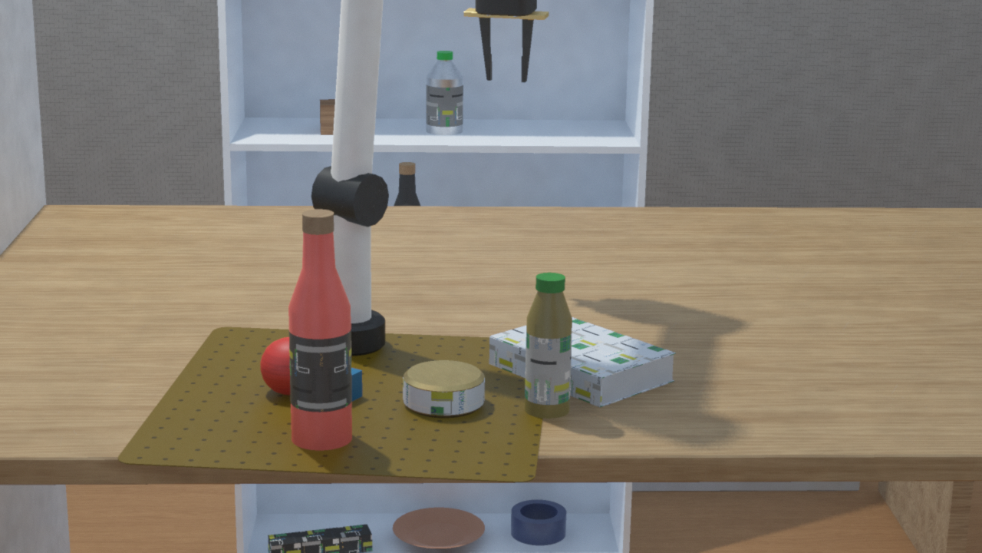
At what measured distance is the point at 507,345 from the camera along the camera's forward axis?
177.5 cm

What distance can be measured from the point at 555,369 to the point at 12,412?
0.560 meters

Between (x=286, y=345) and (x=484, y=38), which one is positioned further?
(x=484, y=38)

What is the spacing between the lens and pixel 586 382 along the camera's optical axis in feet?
5.553

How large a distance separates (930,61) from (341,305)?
3.508 metres

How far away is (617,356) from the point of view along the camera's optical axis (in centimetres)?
173.7

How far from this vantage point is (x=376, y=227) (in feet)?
7.707

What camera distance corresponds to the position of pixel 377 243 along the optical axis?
2.272m

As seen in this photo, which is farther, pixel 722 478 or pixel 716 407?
pixel 716 407

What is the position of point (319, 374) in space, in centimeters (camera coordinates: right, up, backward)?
(-16.5, -9.4, -154.2)

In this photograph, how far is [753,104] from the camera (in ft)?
15.406

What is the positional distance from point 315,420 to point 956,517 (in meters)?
1.823

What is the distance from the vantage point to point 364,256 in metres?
1.808

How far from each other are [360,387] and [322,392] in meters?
0.153

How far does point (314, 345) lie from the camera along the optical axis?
153.4cm

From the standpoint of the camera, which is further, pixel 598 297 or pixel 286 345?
pixel 598 297

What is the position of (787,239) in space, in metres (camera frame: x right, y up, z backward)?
(0.429, 0.054, -2.322)

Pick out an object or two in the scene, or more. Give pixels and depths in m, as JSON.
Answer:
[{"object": "can", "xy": [443, 389], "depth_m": 1.638}]
